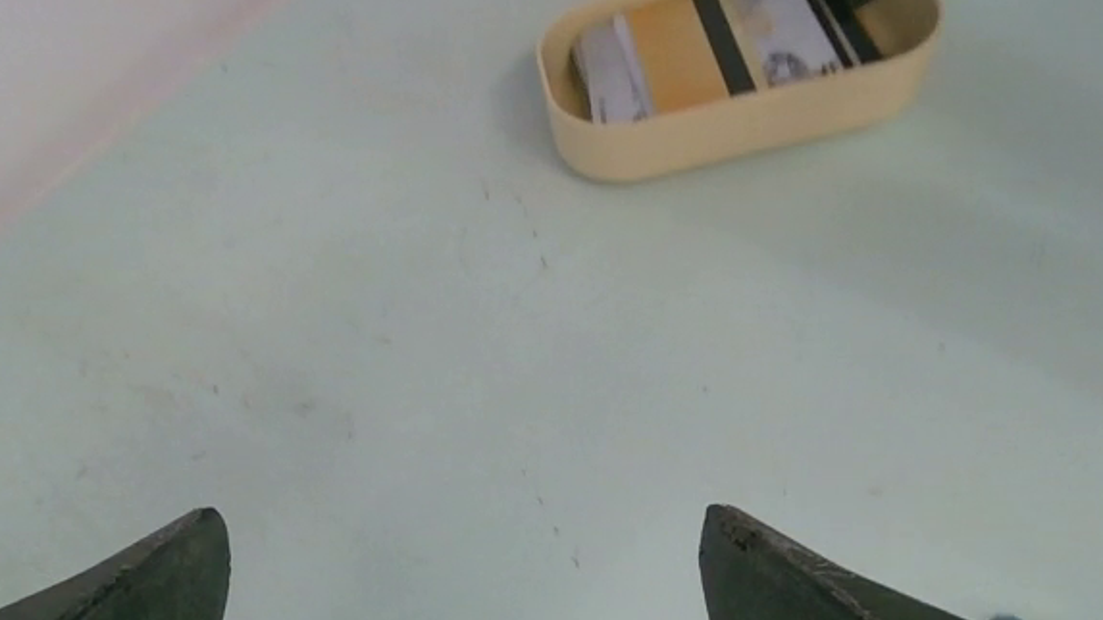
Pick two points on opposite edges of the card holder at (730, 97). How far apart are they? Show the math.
Physical size ≈ 18.9 cm
Edges: (547, 105), (939, 13)
Apparent size = sqrt((939 - 547)^2 + (105 - 13)^2) = 403 px
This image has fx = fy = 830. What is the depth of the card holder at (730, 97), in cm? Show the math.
Depth = focal length * physical size / apparent size = 830 * 18.9 / 403 = 38.9 cm
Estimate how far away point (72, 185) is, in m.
0.52
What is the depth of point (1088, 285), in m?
0.35
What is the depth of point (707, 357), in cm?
36.8
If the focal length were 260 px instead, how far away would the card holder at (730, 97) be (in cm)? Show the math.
Depth = focal length * physical size / apparent size = 260 * 18.9 / 403 = 12.2 cm
